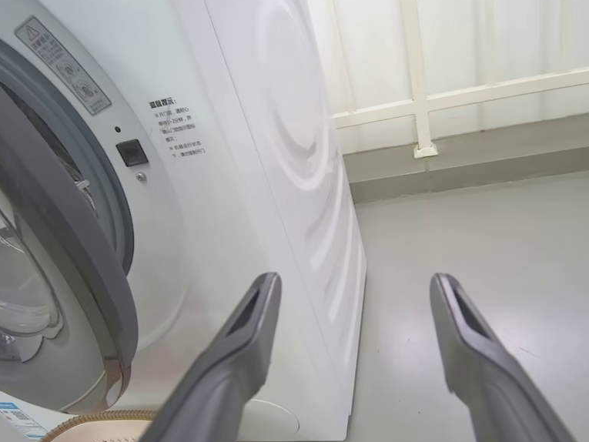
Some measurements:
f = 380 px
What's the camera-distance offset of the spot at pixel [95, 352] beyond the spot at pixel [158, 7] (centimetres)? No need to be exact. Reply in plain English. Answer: Approximately 5 cm.
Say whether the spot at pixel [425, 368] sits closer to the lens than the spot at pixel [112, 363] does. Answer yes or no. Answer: No.
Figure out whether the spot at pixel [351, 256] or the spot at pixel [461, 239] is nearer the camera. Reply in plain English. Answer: The spot at pixel [351, 256] is nearer the lens.
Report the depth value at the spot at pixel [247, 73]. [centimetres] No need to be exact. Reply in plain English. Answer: 36 cm.
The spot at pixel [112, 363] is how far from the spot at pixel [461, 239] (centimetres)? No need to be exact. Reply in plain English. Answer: It comes to 76 cm.
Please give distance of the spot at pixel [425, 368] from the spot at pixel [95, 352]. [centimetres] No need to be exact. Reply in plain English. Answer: Best guess: 47 cm.
